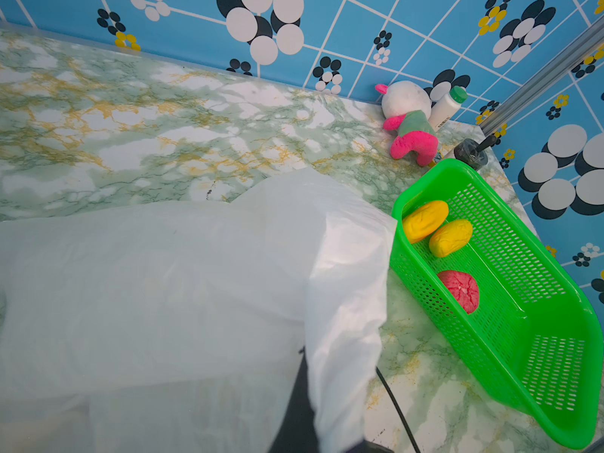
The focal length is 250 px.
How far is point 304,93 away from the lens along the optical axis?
53.4 cm

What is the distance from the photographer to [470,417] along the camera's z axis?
0.37 meters

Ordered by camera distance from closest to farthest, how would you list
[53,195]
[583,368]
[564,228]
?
[53,195] → [583,368] → [564,228]

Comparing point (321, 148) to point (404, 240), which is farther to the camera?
point (321, 148)

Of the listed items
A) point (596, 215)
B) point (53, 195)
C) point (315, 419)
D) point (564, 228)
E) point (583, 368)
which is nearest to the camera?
point (315, 419)

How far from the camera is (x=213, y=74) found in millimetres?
474

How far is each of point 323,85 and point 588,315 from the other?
64.7cm

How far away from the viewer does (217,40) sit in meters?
0.47

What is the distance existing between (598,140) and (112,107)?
99.0 centimetres

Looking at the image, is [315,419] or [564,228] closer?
[315,419]

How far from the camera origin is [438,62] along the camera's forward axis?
21.98 inches

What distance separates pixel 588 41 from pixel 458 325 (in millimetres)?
715

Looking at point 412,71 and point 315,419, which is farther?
point 412,71

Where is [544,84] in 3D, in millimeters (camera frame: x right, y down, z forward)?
(644, -351, 611)

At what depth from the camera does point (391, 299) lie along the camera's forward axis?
0.41m

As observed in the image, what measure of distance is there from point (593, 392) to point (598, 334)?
104mm

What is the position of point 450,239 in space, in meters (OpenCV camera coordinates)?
(0.263, 0.020, 0.433)

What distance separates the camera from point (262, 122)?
1.528 ft

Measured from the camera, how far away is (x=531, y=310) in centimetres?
47.6

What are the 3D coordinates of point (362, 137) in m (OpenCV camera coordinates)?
(0.135, -0.182, 0.537)

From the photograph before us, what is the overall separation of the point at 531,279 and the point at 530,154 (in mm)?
406

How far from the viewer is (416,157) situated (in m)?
0.56

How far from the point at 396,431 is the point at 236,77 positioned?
0.60 m
